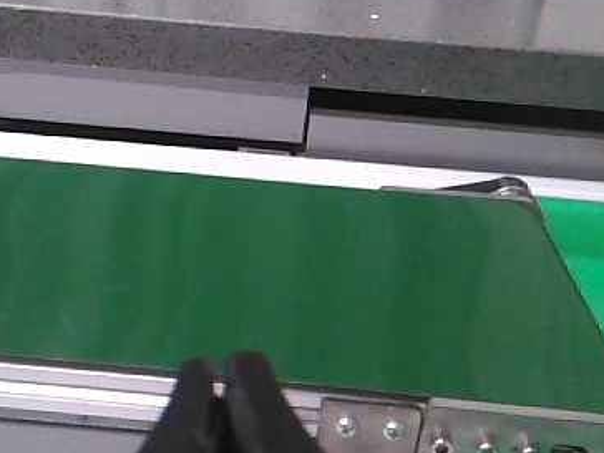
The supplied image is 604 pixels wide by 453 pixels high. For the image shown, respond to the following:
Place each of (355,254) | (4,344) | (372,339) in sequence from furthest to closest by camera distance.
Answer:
(355,254) > (372,339) > (4,344)

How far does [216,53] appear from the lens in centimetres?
54.3

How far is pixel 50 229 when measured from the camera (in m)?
0.342

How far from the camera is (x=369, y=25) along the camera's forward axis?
1.841 feet

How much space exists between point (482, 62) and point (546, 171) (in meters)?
0.107

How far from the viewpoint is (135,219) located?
0.356 m

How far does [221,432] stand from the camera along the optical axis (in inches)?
3.58

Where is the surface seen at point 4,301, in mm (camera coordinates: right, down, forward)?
(-110, 28, 296)

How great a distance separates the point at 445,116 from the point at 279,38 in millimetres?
138

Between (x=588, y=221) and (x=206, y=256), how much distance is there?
0.259 m

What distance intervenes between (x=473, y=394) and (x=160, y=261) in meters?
0.130

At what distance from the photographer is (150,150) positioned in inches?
22.57

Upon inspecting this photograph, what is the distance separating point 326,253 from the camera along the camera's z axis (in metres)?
0.351

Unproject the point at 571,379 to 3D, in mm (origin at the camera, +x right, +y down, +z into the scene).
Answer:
(92, 52, 298)

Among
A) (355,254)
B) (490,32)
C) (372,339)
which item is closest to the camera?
(372,339)

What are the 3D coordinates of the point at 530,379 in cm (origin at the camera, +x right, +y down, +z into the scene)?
(7.8, 5.2, 29.5)

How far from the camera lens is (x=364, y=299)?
1.064 feet

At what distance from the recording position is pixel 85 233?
342 millimetres

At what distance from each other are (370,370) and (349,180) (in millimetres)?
289

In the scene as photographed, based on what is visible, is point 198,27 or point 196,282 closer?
point 196,282

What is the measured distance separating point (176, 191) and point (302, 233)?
65 mm

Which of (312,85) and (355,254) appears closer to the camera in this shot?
(355,254)
